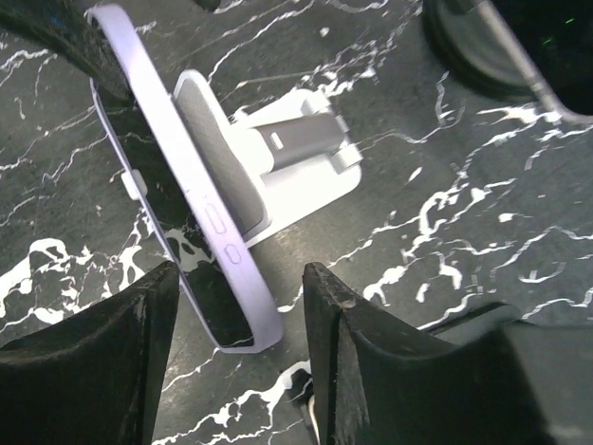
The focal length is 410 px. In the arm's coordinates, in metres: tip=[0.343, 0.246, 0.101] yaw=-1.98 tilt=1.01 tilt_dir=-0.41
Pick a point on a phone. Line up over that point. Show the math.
Phone: pixel (580, 36)
Spot straight below the gripper: (239, 270)
Offset right in the picture ≈ 0.117 m
Offset up in the picture ≈ 0.078 m
Picture right, in the arm's axes = (cos(yaw), sin(yaw)) = (cos(-1.98), sin(-1.98)) = (-0.398, -0.917)
Picture up, in the arm's axes = (-sin(yaw), cos(yaw)) = (0.917, -0.398)
Move = offset right × picture right + offset up × picture up = 0.117 × (-0.398, -0.917) + 0.078 × (0.917, -0.398) = (0.025, -0.138) m
Target = tip + move = (0.343, 0.246) + (0.025, -0.138) = (0.368, 0.108) m
Distance to move = √(0.025² + (-0.138)²) = 0.140 m
Already lined up (within 0.02 m)? 0.140 ≥ 0.02, so no
